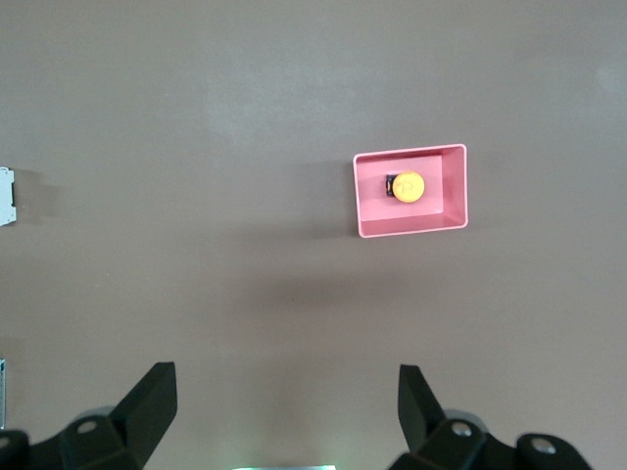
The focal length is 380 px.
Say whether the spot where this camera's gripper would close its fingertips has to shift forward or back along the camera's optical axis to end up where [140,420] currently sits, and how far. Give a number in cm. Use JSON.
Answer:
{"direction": "back", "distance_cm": 4.4}

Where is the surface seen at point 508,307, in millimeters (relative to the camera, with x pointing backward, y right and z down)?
(-596, 305, 113)

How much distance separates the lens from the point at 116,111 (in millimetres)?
524

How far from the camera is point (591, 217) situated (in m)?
0.568

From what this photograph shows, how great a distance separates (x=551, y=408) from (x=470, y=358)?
17.5cm

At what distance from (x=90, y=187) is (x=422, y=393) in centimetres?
56.7

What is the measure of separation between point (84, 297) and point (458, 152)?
0.585 meters

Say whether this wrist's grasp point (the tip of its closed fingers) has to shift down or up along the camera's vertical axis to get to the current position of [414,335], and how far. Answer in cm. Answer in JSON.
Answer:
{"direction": "down", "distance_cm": 9.8}

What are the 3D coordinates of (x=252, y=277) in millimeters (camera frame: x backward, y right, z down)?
(-578, -97, 63)

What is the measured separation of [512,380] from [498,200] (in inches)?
11.98

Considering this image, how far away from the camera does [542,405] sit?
63.4 centimetres

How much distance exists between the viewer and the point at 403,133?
1.764 feet

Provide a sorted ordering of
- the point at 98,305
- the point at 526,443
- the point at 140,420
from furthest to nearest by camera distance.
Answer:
the point at 98,305, the point at 140,420, the point at 526,443

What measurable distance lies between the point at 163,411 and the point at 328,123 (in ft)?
1.507

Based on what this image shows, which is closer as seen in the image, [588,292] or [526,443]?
[526,443]

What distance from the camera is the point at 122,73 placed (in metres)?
0.514

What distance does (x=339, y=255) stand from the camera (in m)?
0.573

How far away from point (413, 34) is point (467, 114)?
5.19 inches

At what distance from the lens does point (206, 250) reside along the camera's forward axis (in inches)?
22.36

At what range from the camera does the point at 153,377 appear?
0.137 m

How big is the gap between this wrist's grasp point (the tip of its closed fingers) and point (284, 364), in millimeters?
471

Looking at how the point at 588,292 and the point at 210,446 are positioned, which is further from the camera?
the point at 210,446

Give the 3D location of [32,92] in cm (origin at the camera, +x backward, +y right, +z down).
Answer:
(-51.7, -39.0, -19.8)

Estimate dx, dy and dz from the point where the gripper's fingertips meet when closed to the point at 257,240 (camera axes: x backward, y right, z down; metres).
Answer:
(-0.402, -0.077, -0.054)

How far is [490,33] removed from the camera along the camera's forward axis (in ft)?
1.679

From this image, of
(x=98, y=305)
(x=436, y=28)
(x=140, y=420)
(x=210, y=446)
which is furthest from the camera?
(x=210, y=446)

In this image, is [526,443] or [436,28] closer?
[526,443]
